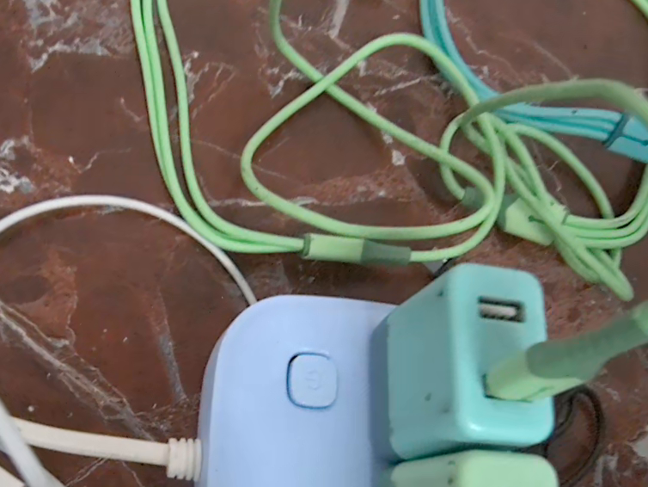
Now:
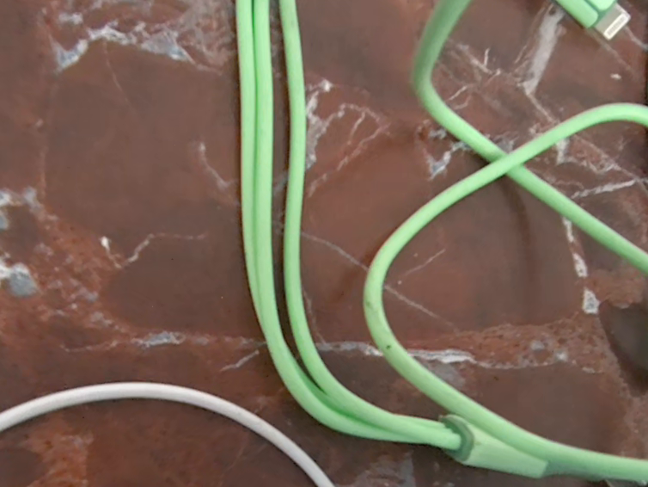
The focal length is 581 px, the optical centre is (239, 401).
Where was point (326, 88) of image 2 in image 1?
[195, 55]
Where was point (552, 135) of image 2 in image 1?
[352, 59]
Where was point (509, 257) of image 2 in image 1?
[334, 137]
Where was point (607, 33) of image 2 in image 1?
out of view
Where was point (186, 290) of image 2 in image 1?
[122, 180]
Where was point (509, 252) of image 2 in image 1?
[333, 134]
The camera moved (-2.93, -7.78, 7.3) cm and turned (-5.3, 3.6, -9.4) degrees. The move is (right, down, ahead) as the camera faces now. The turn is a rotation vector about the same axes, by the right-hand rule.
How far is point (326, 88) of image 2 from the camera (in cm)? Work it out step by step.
In image 1: (195, 55)
Lens distortion: small, but non-square pixels can throw off triangulation
Estimated depth ≈ 13.8 cm
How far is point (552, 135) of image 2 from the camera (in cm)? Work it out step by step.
In image 1: (352, 59)
Lens distortion: small, but non-square pixels can throw off triangulation
Estimated depth ≈ 14.8 cm
